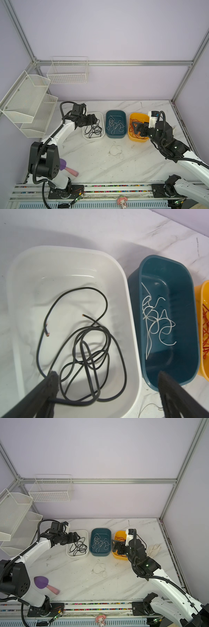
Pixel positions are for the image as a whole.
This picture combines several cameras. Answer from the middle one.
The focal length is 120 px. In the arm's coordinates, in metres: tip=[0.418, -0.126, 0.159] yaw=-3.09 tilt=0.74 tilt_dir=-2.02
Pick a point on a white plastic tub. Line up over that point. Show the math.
White plastic tub: at (65, 249)
Where the gripper would land: (79, 353)
Gap right in the picture ≈ -0.036 m
Gap up in the picture ≈ 0.142 m
Picture right, in the arm's axes = (cos(yaw), sin(yaw)) = (cos(-3.09), sin(-3.09)) = (-0.999, -0.052)
Picture up, in the arm's axes = (-sin(yaw), cos(yaw)) = (0.052, -0.999)
Move = gap right · picture right + gap up · picture up = -0.036 · (-0.999, -0.052) + 0.142 · (0.052, -0.999) = (0.043, -0.140) m
Goal = tip + move = (0.418, -0.126) + (0.043, -0.140) = (0.461, -0.266) m
Length of the move = √(0.043² + (-0.140)²) = 0.146 m
Already lined up (within 0.02 m)? 0.146 ≥ 0.02, so no
